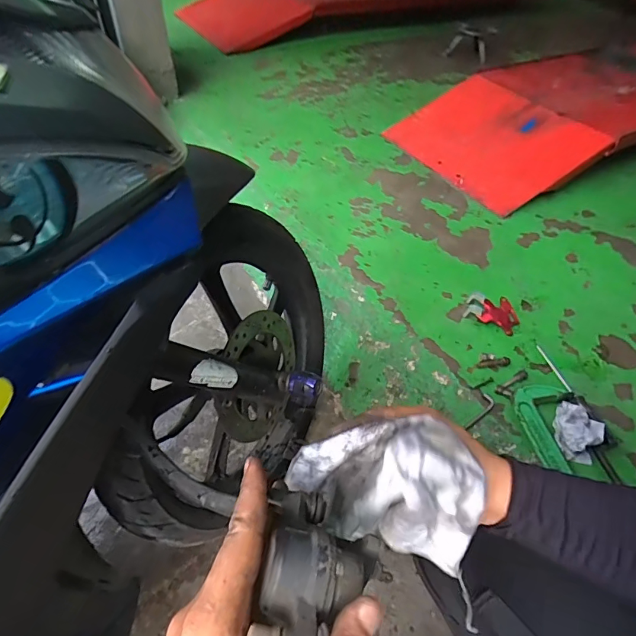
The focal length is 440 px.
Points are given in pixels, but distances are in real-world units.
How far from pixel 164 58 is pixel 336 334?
4.330 ft

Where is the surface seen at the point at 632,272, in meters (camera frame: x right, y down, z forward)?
(0.832, -0.122, 1.164)

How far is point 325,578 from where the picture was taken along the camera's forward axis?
0.710ft

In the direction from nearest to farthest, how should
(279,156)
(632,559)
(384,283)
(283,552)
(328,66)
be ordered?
(283,552) → (632,559) → (384,283) → (279,156) → (328,66)

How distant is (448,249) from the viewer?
3.741 feet

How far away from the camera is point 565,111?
1.470 metres

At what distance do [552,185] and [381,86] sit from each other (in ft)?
2.988

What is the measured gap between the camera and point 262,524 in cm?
23.4

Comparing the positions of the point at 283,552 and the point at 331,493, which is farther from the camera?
the point at 331,493

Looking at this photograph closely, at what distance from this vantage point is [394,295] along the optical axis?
40.02 inches

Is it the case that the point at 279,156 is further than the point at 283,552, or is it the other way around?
the point at 279,156

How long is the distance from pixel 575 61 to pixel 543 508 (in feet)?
6.741

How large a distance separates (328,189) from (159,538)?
3.374 feet

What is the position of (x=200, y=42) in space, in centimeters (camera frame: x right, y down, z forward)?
(-54.4, -127.5, 203.2)

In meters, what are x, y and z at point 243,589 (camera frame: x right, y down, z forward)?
(-0.036, 0.129, 0.209)

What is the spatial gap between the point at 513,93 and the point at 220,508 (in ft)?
5.509

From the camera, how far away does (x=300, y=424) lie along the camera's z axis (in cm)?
79.1

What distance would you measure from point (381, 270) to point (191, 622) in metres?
0.932

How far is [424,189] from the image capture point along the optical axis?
1.337m

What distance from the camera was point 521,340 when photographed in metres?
0.944

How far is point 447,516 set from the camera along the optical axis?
1.109 feet

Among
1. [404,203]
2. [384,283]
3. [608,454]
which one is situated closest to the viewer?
[608,454]
